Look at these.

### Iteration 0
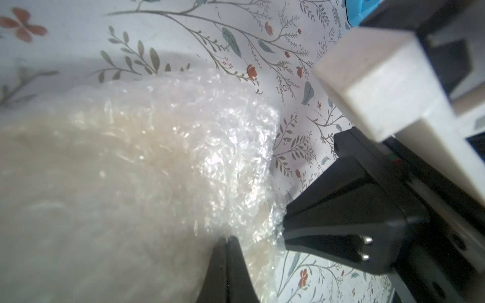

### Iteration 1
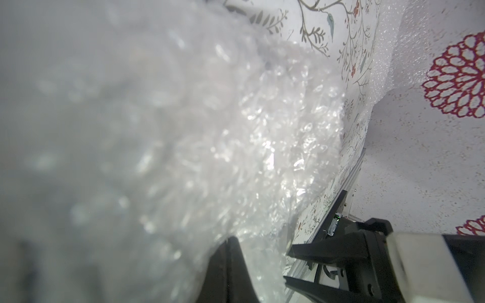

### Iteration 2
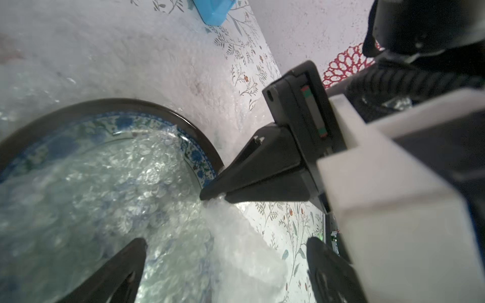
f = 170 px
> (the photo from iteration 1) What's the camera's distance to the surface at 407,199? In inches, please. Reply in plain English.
21.0 in or so.
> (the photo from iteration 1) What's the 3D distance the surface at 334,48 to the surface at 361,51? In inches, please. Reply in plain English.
Straight line: 4.2 in.
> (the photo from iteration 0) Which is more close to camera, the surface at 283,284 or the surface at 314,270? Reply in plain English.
The surface at 283,284 sits closer.
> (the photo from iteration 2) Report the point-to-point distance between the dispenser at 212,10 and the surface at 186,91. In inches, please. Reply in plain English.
Just about 6.3 in.
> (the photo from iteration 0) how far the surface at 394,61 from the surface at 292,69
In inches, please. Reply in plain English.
Roughly 4.9 in in a straight line.
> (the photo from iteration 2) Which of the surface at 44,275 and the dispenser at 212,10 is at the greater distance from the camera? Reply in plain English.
That's the dispenser at 212,10.
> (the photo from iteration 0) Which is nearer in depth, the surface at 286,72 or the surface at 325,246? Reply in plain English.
The surface at 325,246, by the look of it.
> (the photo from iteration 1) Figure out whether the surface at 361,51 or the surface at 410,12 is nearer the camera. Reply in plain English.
Closer: the surface at 361,51
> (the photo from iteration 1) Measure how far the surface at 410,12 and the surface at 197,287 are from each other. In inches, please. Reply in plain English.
Around 23.1 in, point to point.
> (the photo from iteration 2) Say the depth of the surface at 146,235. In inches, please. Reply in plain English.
I'd say 4.2 in.
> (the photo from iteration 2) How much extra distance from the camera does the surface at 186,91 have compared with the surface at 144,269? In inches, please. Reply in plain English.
Close to 2.8 in.
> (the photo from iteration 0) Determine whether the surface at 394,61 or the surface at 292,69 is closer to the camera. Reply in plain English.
Looks like the surface at 394,61.
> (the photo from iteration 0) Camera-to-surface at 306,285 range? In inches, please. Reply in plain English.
It's about 6.3 in away.
